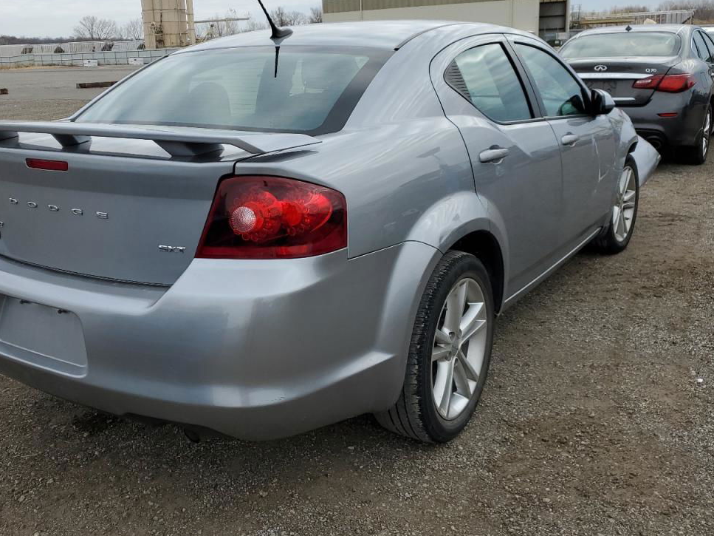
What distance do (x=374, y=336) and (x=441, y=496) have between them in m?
0.64

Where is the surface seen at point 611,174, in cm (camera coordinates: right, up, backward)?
(154, 57, -458)

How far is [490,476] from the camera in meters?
2.68

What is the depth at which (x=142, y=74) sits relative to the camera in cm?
340

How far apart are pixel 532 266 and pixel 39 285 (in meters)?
2.19

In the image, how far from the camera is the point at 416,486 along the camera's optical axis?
8.62 ft

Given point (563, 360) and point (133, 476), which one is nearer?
point (133, 476)

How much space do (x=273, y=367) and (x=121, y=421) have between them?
1.26m

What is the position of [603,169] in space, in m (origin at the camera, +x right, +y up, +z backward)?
(1.43, 0.57, -4.39)

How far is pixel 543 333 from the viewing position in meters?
3.94

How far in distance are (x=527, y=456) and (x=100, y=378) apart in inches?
61.2

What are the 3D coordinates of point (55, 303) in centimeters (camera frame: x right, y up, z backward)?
(-93, -11, -225)

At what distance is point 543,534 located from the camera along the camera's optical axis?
237cm

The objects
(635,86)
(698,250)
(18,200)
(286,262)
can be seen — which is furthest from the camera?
(635,86)

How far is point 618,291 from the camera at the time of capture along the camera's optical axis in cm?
455

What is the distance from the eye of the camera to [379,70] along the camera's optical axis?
110 inches

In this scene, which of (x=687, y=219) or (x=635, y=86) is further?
(x=635, y=86)

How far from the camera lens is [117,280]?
224 cm

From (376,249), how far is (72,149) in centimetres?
101

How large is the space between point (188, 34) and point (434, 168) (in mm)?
70862

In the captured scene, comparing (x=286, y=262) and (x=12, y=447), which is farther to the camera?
(x=12, y=447)

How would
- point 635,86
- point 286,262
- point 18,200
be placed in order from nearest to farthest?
point 286,262
point 18,200
point 635,86

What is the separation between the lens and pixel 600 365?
356cm
